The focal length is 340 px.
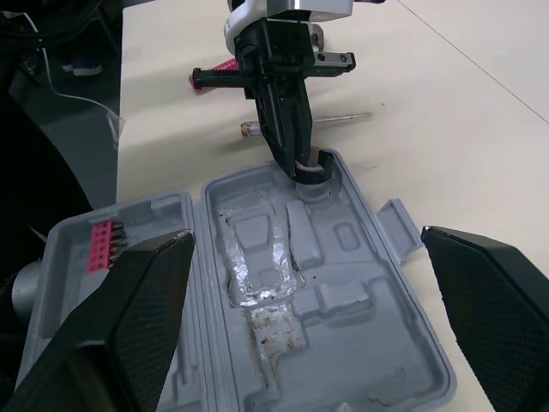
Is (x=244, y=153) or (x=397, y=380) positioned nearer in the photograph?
(x=397, y=380)

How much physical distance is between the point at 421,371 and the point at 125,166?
12.10 inches

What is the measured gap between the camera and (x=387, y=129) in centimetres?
31.6

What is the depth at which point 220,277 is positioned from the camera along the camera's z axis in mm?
235

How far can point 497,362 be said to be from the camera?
0.069 meters

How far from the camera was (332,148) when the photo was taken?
0.929 ft

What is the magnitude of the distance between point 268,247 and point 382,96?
0.212m

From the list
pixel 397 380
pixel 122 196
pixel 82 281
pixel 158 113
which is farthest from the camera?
pixel 158 113

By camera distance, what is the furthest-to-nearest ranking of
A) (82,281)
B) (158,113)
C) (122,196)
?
(158,113) > (122,196) > (82,281)

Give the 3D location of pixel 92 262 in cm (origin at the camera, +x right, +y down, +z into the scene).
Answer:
(-13.8, 4.1, 25.4)

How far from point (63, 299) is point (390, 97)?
1.135ft

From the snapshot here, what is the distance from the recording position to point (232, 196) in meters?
0.284

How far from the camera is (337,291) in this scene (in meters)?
0.215

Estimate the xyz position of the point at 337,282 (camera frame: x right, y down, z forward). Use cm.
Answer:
(4.1, 4.9, 22.0)

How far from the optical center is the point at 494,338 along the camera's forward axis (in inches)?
2.72

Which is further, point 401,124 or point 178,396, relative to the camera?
point 401,124

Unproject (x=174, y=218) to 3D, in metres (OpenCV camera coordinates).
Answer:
(-0.081, 0.009, 0.275)

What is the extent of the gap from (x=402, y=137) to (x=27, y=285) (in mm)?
358

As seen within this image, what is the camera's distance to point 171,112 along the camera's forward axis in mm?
384

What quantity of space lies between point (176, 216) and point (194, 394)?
13.6 cm

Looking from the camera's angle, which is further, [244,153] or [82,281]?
[244,153]

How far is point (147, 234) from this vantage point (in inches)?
10.65

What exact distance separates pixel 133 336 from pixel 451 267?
76 millimetres
